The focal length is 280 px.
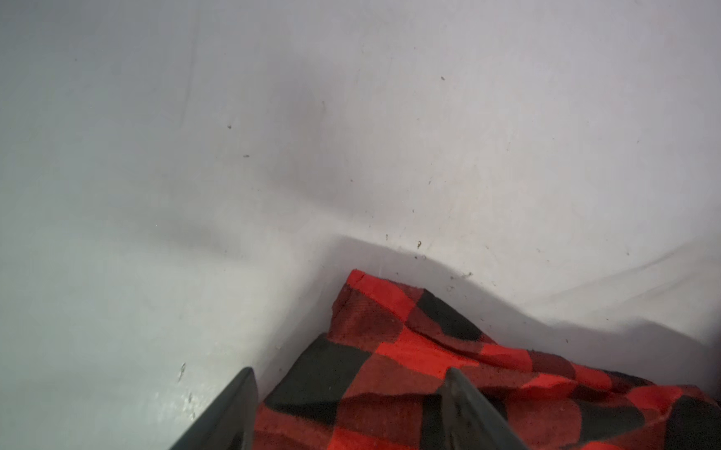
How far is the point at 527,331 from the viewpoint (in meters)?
0.17

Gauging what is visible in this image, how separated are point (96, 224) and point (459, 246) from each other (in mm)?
172

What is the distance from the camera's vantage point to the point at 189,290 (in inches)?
4.95

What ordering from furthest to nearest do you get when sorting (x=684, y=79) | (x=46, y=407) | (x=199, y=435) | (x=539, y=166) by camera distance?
(x=684, y=79) > (x=539, y=166) > (x=46, y=407) > (x=199, y=435)

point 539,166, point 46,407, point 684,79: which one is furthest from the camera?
point 684,79

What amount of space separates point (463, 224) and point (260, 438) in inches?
5.45

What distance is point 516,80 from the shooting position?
0.516 feet

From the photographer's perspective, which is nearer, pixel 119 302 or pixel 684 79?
pixel 119 302

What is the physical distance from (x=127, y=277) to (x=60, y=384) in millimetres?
51

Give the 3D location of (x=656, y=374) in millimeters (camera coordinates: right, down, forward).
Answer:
(214, 101, 204)

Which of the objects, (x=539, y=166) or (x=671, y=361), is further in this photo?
(x=671, y=361)

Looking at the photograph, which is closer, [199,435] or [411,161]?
[199,435]

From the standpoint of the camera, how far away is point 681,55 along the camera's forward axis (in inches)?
7.28

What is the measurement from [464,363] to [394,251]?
0.06 meters

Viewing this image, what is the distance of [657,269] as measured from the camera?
19.6cm

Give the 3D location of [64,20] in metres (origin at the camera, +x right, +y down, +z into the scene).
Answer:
(-0.116, -0.076, 0.107)

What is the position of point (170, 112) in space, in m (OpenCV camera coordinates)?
(-0.082, -0.045, 0.118)

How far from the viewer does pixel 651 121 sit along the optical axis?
183mm

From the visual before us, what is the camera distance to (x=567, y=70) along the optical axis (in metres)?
0.17

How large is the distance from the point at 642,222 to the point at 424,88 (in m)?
0.17

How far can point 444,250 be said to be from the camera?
15.5 centimetres

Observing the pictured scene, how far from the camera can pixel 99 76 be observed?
0.11 m

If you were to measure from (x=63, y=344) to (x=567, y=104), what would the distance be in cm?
27.9
